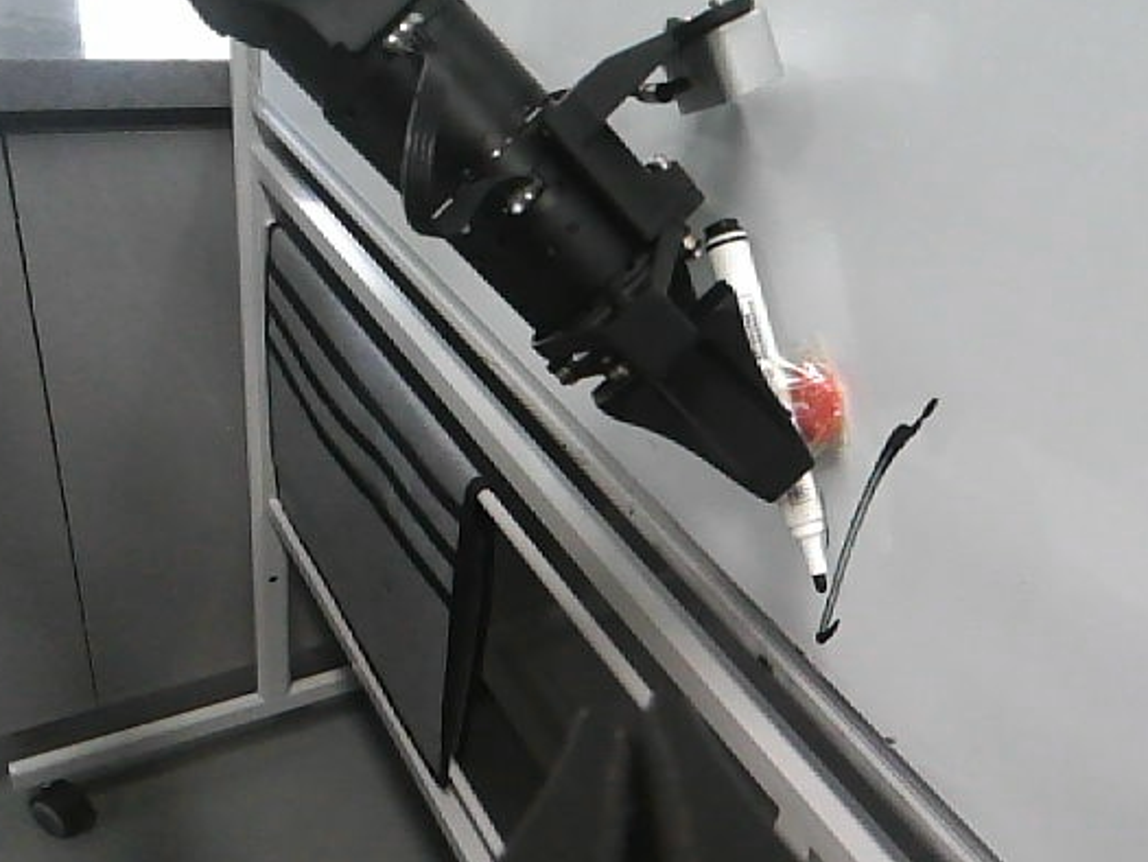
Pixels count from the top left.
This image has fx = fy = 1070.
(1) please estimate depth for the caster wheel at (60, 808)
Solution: Roughly 117.8 centimetres.
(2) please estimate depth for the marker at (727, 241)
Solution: Roughly 36.9 centimetres.
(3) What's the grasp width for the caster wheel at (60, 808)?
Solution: I'd say 6.7 centimetres.
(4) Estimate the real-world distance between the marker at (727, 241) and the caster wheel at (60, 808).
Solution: Estimated: 113.1 centimetres.
